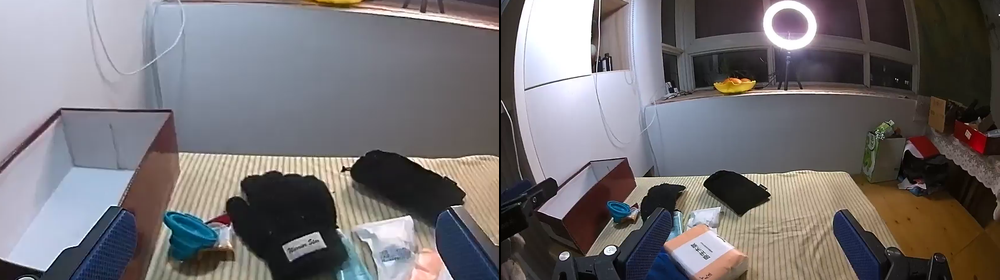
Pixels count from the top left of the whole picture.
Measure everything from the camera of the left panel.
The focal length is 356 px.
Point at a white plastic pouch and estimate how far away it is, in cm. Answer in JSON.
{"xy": [387, 241], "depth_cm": 36.3}
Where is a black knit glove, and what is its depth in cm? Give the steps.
Pixel: (288, 227)
Edges: (240, 240), (337, 212)
Apparent size = sqrt((337 - 240)^2 + (240 - 212)^2) = 101 px
Real size ≈ 11.2 cm
Distance = focal length * real size / apparent size = 356 * 11.2 / 101 = 39.5 cm
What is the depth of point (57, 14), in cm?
43.0
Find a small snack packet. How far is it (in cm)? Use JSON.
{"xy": [224, 241], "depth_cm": 36.0}
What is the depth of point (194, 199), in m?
0.452
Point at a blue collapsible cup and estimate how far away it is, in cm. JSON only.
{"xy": [187, 235], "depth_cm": 32.7}
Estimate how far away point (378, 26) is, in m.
0.835
